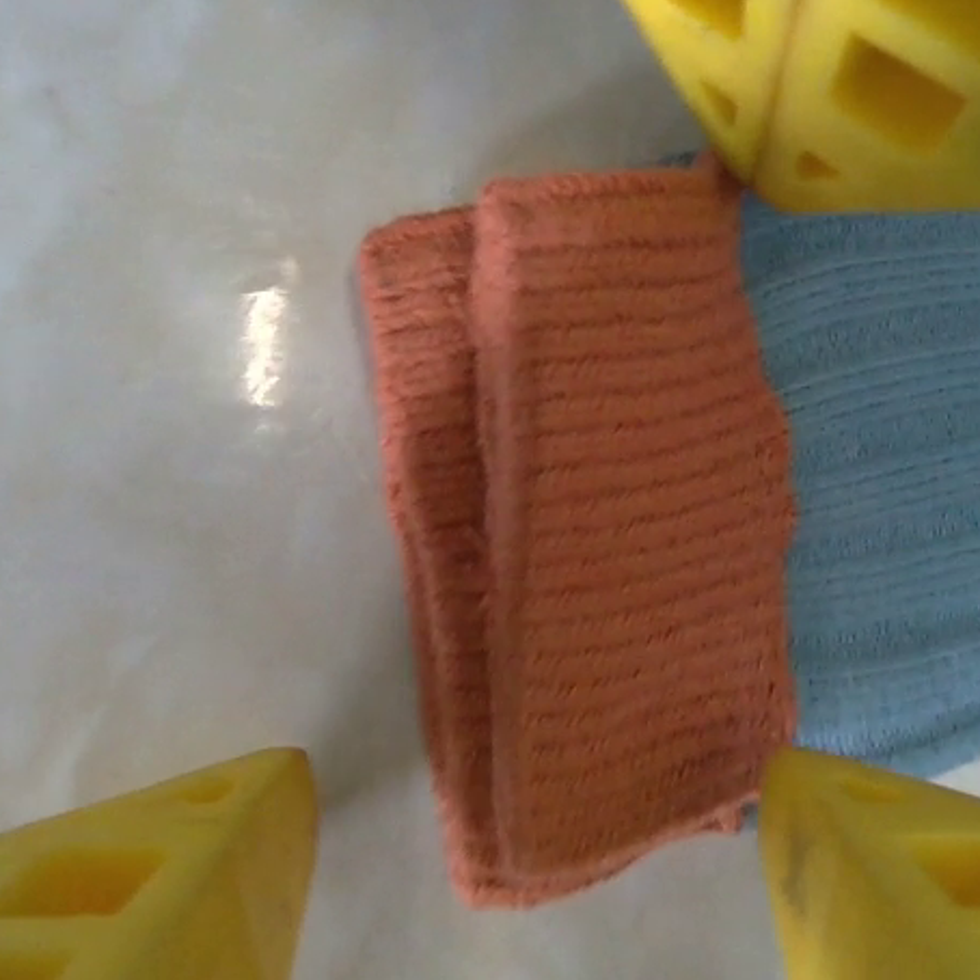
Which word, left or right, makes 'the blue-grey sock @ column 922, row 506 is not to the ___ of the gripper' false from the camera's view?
Right.
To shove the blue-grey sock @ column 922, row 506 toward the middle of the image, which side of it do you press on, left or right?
Right.
